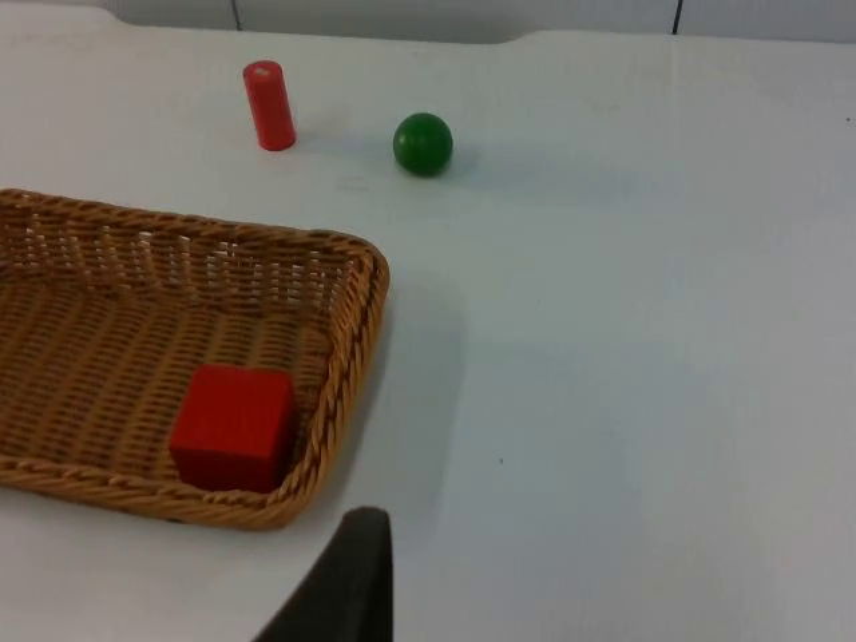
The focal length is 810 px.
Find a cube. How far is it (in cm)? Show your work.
Pixel: (234, 425)
Opposite edges: (175, 422), (289, 435)
Size in pixels = √((289 - 175)² + (435 - 422)²) = 115 px
Actual size ≈ 5.4 cm
Depth = focal length × actual size / size in pixels = 810 × 5.4 / 115 = 38.0 cm
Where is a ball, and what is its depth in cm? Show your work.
Pixel: (424, 142)
Opposite edges: (422, 113), (422, 177)
Size in pixels = 177 - 113 = 64 px
Actual size ≈ 4.5 cm
Depth = focal length × actual size / size in pixels = 810 × 4.5 / 64 = 57.0 cm
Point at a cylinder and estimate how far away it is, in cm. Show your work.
Pixel: (269, 106)
Opposite edges: (260, 60), (278, 150)
Size in pixels = √((278 - 260)² + (150 - 60)²) = 92 px
Actual size ≈ 6.8 cm
Depth = focal length × actual size / size in pixels = 810 × 6.8 / 92 = 59.9 cm
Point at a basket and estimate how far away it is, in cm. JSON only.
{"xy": [351, 351], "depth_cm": 42.7}
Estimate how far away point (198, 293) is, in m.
0.506
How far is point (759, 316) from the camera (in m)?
0.507
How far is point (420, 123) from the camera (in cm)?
58.0
